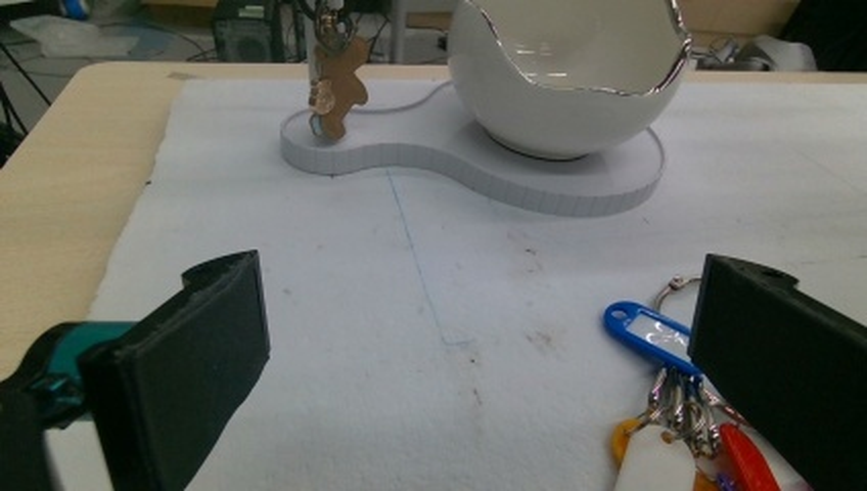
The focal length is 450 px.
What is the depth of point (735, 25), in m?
2.585
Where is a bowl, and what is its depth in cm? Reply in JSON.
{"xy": [567, 66], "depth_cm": 30.2}
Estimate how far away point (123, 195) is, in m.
0.256
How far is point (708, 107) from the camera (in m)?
0.400
